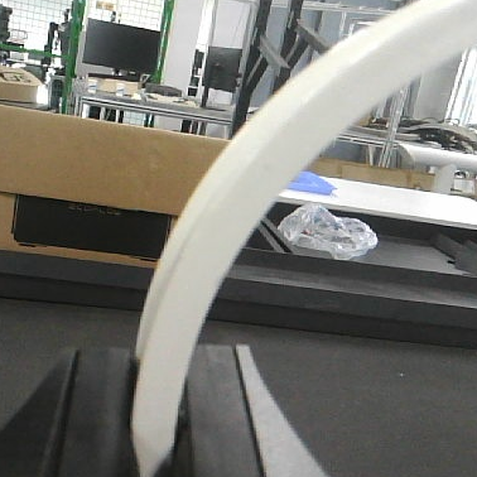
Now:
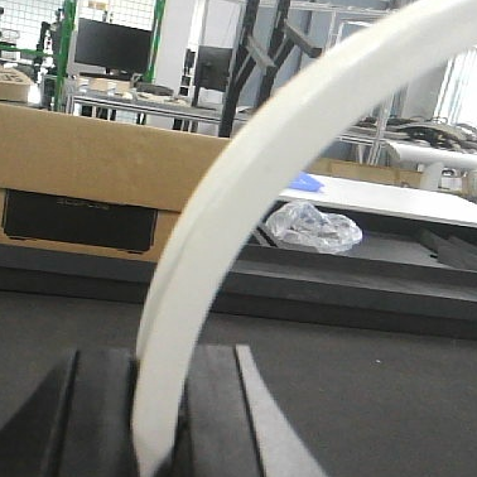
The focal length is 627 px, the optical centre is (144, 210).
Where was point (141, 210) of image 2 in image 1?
[155, 216]
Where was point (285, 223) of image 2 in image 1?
[298, 228]
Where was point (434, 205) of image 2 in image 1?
[446, 207]
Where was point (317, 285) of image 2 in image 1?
[335, 294]
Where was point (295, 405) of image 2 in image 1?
[315, 420]
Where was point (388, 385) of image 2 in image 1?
[409, 399]
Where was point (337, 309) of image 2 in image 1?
[355, 318]
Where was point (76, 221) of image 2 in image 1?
[87, 227]
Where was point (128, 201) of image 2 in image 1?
[140, 206]
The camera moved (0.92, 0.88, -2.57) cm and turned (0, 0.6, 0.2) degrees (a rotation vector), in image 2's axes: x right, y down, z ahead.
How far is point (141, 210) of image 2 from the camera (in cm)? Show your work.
In image 1: (155, 216)
Lens distortion: small
Without the rotation = (155, 216) rotated by (0, -0.6, -0.2) degrees = (148, 216)
Parallax in x = 148 - 141 = 7 px, too small to triangulate
Depth by eye: about 99.6 cm
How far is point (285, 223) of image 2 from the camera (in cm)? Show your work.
In image 1: (298, 228)
Lens distortion: small
Without the rotation = (298, 228) rotated by (0, -0.6, -0.2) degrees = (291, 227)
Parallax in x = 291 - 285 = 6 px, too small to triangulate
Depth by eye: about 180.0 cm
